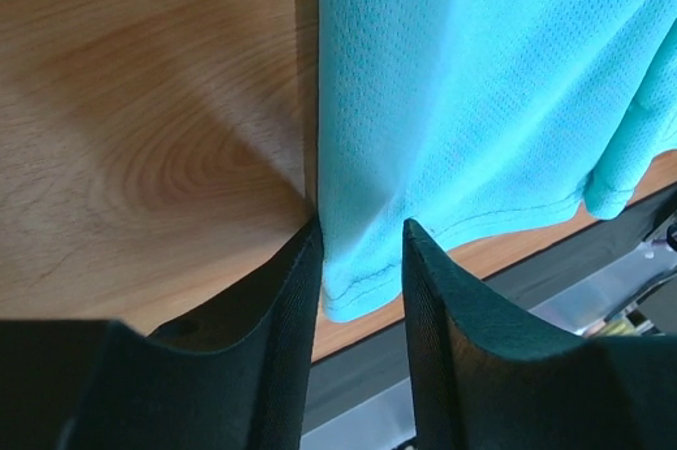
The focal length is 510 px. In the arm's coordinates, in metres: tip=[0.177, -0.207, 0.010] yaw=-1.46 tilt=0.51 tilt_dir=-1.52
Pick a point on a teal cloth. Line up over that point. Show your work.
Teal cloth: at (546, 16)
Going straight down, the gripper lands at: (359, 232)
Error right in the picture: about 0.052 m
Error up in the picture: about 0.057 m
Picture right, in the arm's axes = (cos(yaw), sin(yaw)) = (cos(-1.46), sin(-1.46)) = (0.111, -0.994)
Picture up, in the arm's axes = (-sin(yaw), cos(yaw)) = (0.994, 0.111)
Move = error right * picture right + error up * picture up = 0.052 * (0.111, -0.994) + 0.057 * (0.994, 0.111) = (0.062, -0.045) m
New position = tip + move = (0.177, -0.207) + (0.062, -0.045) = (0.239, -0.252) m
Length of the move = sqrt(0.062^2 + (-0.045)^2) = 0.077 m
Lined up already (within 0.02 m)? 0.077 >= 0.02, so no
